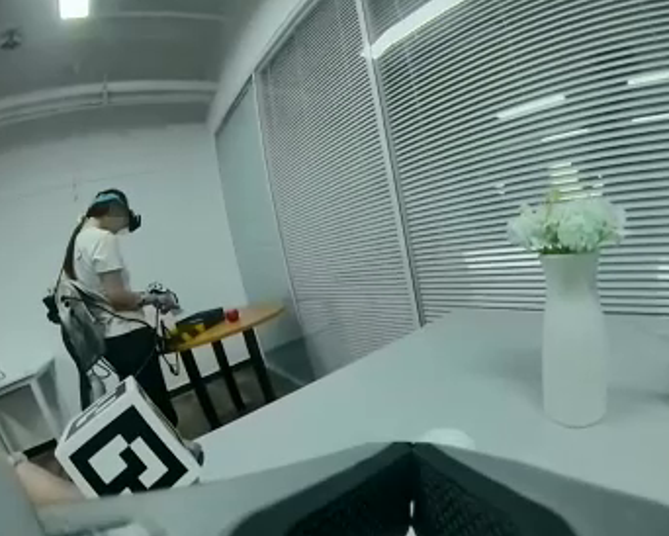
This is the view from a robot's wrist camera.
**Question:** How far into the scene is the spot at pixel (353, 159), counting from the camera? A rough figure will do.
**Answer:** 4 feet

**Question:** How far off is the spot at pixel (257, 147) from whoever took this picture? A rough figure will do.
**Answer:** 7 feet

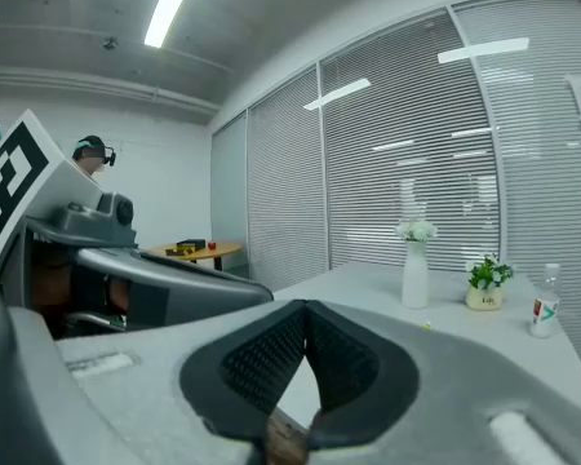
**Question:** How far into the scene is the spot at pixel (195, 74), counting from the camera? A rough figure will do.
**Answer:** 8 feet

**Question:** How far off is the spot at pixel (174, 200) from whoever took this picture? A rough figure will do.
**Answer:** 9 feet

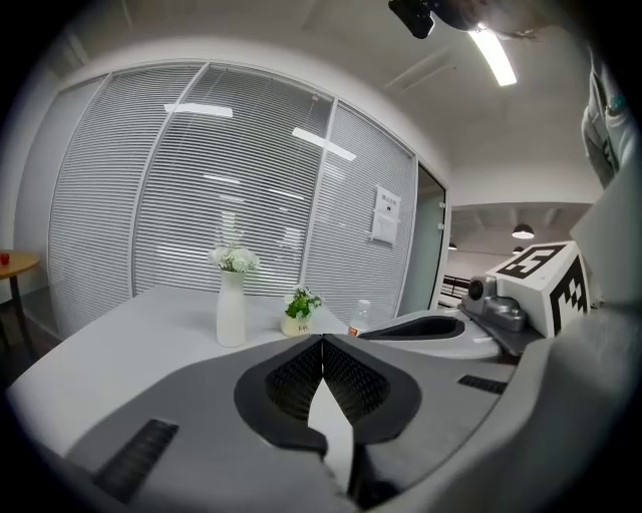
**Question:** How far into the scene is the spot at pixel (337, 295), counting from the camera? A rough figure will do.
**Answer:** 4 feet

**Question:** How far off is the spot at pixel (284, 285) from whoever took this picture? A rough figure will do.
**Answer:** 3 feet

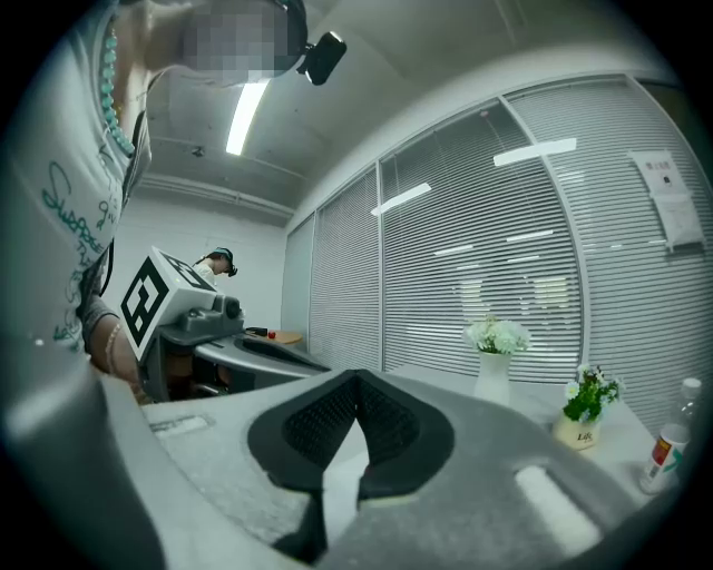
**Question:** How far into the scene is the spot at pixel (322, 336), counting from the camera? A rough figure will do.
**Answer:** 6 feet

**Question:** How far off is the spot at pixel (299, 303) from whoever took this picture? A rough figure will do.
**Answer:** 7 feet

